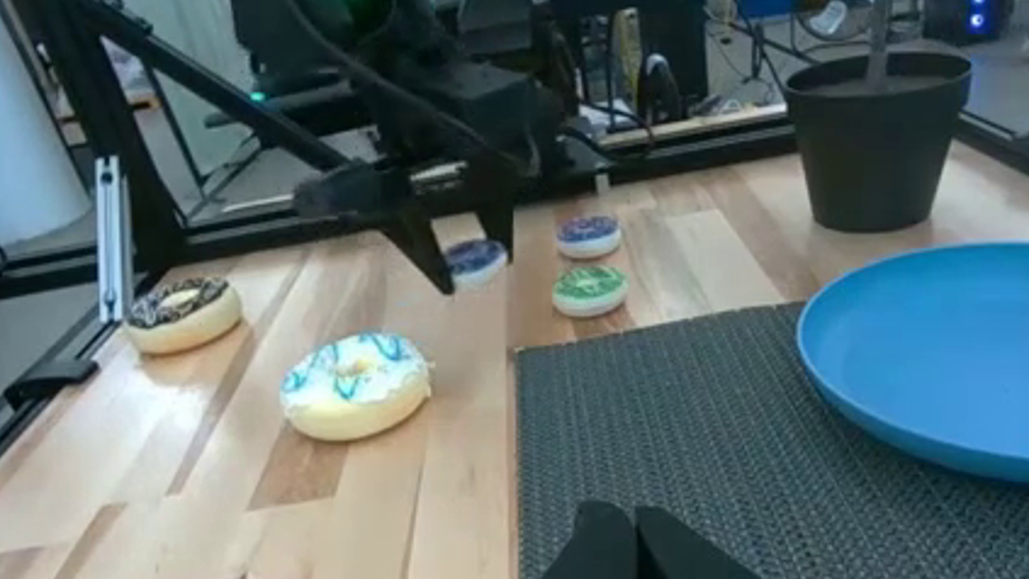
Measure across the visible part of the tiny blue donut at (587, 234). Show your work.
Real size: about 4.5 cm
Edges: (557, 241), (618, 233)
Apparent size = sqrt((618 - 557)^2 + (241 - 233)^2) = 62 px
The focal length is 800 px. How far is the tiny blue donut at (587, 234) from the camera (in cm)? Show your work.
Depth = focal length * real size / apparent size = 800 * 4.5 / 62 = 58.1 cm
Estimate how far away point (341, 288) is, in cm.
63.7
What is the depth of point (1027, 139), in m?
0.612
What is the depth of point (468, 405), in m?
0.448
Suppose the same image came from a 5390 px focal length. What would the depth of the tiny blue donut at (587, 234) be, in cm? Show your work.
Depth = focal length * real size / apparent size = 5390 * 4.5 / 62 = 391.2 cm
